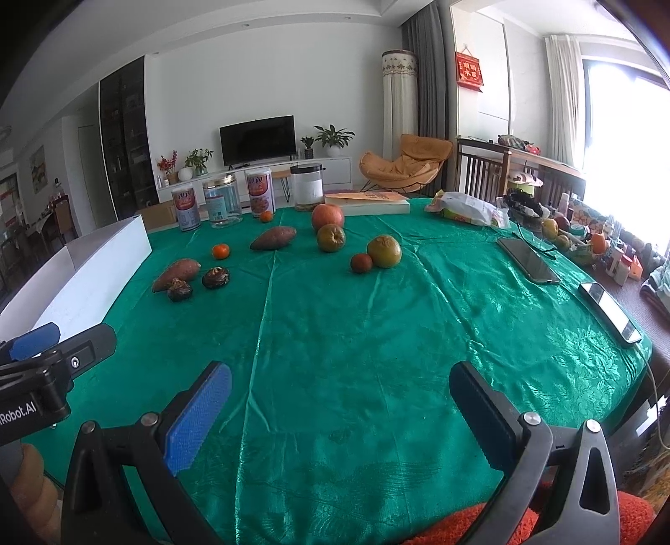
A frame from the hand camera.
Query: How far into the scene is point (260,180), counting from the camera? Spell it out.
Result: Fifty-seven centimetres
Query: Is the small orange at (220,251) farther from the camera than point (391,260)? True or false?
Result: True
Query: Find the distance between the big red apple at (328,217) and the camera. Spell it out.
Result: Forty-eight centimetres
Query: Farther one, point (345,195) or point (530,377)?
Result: Point (345,195)
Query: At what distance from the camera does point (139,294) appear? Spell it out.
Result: Thirty-six centimetres
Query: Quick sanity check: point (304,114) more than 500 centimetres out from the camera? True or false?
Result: False
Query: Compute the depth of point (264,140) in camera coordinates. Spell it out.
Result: Two hundred fifty centimetres
